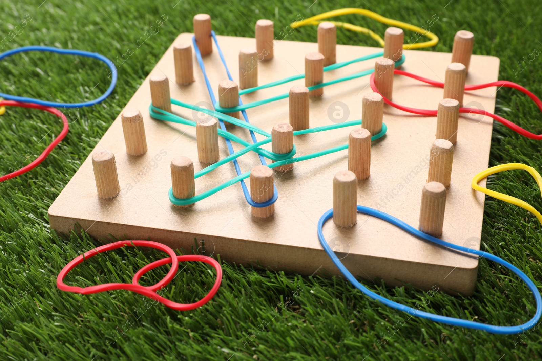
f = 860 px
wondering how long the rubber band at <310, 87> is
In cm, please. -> I make the rubber band at <310, 87> about 9.7 centimetres.
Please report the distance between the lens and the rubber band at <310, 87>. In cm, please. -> About 43.4 centimetres from the camera.
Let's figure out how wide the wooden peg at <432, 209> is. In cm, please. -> Best guess: 0.9 centimetres.
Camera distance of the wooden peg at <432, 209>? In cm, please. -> It's 34.0 centimetres away.
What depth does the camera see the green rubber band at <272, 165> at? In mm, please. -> 377 millimetres.
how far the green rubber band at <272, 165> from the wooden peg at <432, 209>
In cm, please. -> roughly 7.6 centimetres
